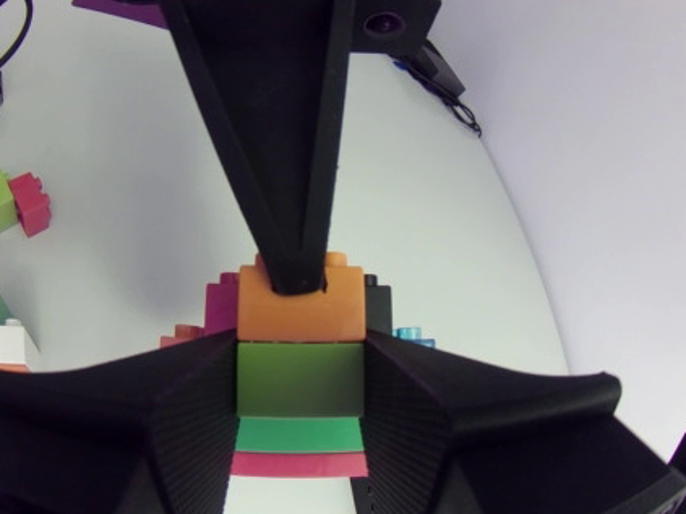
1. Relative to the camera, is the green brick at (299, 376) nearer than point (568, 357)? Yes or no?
Yes.
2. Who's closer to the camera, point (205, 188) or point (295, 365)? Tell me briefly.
Point (205, 188) and point (295, 365) differ in depth, and the closer of them is point (295, 365).
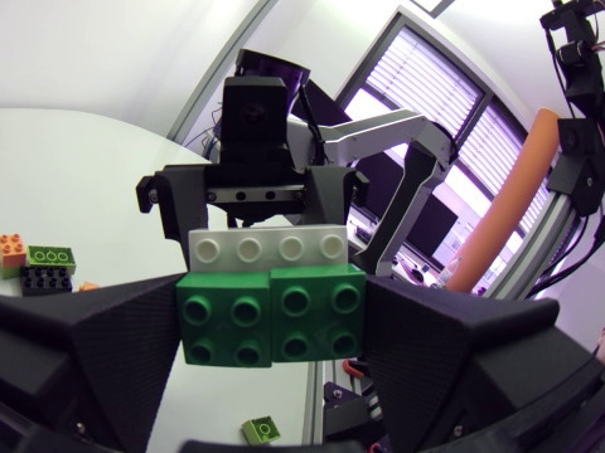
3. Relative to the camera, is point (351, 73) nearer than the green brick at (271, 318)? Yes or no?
No.
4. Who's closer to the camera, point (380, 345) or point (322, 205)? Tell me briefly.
Point (380, 345) and point (322, 205) differ in depth, and the closer of them is point (380, 345).
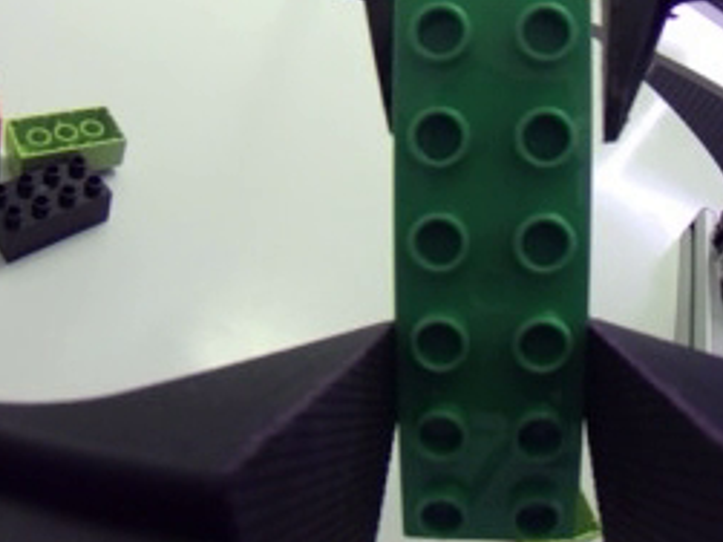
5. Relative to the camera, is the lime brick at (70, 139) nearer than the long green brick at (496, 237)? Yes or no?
No.
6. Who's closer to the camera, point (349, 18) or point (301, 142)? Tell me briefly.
Point (349, 18) and point (301, 142) differ in depth, and the closer of them is point (301, 142).
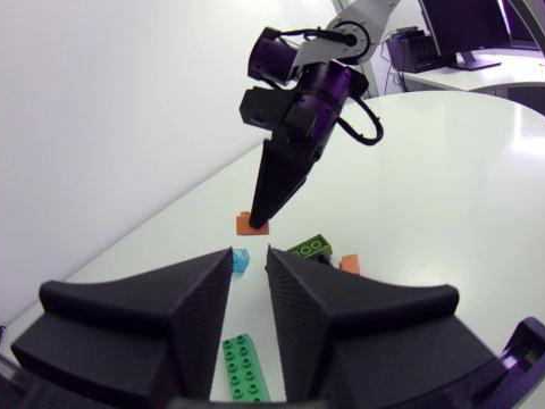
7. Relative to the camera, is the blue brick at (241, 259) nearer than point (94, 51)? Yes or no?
Yes.
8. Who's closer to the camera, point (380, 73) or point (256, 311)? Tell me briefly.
Point (380, 73) and point (256, 311) differ in depth, and the closer of them is point (256, 311).
